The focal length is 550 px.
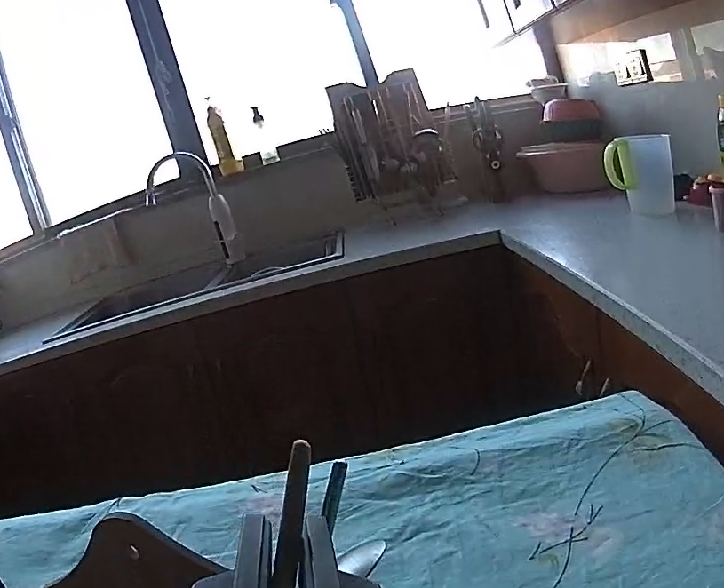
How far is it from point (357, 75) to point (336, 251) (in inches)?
31.49

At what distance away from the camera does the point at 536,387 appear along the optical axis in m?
1.102

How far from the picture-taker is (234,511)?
0.463 metres

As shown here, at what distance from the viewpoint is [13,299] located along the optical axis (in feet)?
5.547

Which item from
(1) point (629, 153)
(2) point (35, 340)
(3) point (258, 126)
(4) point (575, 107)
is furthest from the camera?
(3) point (258, 126)

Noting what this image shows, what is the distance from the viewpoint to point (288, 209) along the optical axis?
1.638 meters

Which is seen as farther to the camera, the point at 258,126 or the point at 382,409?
the point at 258,126

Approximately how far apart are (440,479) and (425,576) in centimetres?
11.1

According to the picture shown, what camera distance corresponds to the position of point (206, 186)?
162.6cm

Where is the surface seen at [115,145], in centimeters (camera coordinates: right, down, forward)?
(-86.0, -56.8, 179.0)

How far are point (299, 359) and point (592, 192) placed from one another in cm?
89.7

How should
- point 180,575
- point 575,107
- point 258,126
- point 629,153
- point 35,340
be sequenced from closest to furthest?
point 180,575
point 629,153
point 35,340
point 575,107
point 258,126

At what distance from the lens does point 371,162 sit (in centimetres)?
146.5

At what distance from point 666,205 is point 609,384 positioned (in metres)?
0.523

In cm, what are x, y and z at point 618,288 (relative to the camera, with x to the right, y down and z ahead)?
(33.4, -1.9, 65.8)

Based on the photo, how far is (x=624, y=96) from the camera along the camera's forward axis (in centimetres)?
138.7

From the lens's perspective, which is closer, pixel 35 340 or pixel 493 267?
pixel 493 267

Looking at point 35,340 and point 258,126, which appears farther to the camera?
point 258,126

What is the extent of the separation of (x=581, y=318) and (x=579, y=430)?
0.361m

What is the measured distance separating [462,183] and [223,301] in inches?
29.70

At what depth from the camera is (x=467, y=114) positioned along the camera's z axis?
147.8 centimetres

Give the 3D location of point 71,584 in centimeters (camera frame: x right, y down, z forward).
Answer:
(-12.3, 12.2, 18.6)

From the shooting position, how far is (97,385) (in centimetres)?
121.3
